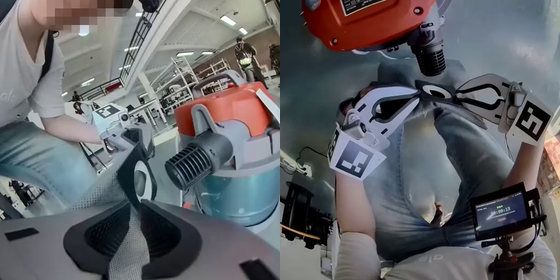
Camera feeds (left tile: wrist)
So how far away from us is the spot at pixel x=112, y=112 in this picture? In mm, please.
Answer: 266 mm.
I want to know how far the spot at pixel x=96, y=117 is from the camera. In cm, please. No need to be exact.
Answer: 26 cm.
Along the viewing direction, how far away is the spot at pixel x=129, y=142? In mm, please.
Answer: 217 mm.
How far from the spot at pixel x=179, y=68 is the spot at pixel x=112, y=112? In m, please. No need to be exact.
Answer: 4.28 m.
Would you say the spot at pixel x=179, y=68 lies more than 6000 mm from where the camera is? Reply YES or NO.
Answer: NO.
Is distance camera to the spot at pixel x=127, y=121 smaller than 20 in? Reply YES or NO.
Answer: YES.
